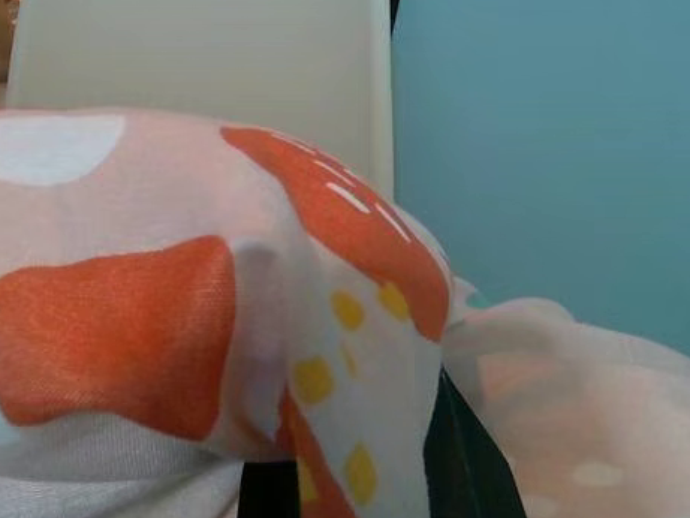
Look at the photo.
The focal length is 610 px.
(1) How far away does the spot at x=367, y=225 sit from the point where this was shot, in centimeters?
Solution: 7.2
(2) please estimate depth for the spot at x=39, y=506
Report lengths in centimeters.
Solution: 7.3
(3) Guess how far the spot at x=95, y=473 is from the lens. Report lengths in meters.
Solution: 0.069
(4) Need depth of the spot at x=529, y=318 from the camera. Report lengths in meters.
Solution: 0.125
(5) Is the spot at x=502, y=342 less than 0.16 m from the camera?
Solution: yes
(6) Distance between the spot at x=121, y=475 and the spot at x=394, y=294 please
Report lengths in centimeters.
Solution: 3.9
